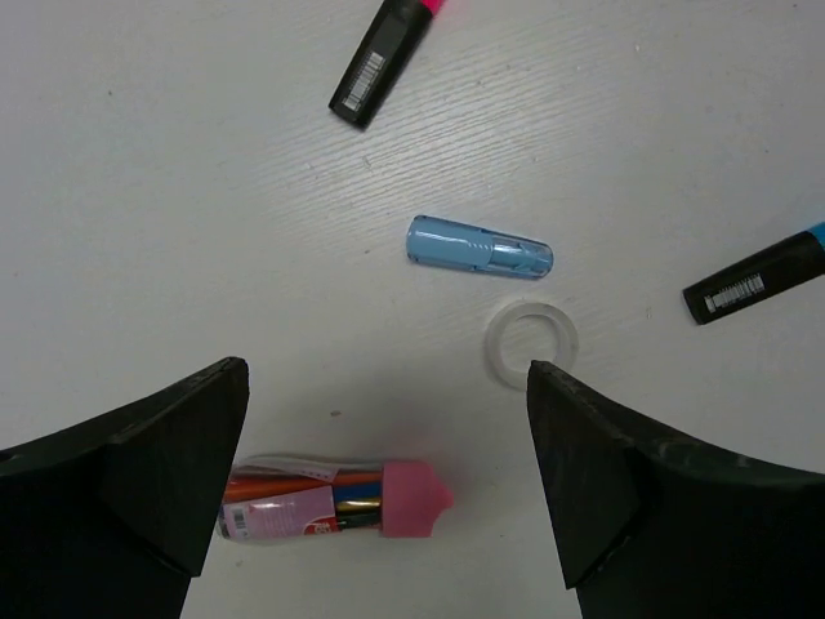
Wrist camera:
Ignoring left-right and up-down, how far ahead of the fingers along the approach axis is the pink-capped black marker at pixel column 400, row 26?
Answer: About 21.3cm
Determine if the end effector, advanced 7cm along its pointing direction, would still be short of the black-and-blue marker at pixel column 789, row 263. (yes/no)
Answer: Yes
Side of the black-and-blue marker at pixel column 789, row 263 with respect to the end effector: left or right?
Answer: Right
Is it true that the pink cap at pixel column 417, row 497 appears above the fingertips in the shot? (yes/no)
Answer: No
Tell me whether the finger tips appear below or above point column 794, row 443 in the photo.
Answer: Above
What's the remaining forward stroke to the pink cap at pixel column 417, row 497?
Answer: About 2.0cm
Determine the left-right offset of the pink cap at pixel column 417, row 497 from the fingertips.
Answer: 1.3cm to the right
